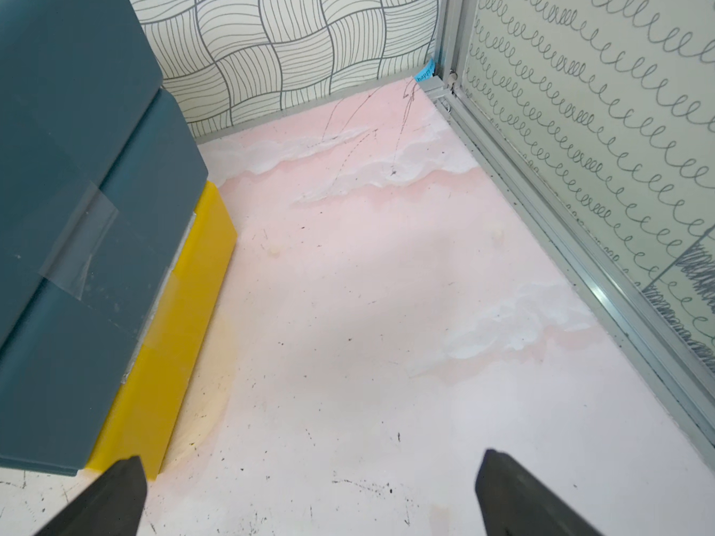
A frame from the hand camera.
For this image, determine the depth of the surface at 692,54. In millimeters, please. 266 millimeters
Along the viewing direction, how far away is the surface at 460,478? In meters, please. 0.24 meters
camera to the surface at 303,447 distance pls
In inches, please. 10 inches
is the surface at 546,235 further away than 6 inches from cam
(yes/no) yes
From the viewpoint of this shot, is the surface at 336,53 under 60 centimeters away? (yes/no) yes
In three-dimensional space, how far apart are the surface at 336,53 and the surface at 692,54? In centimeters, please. 33 centimeters
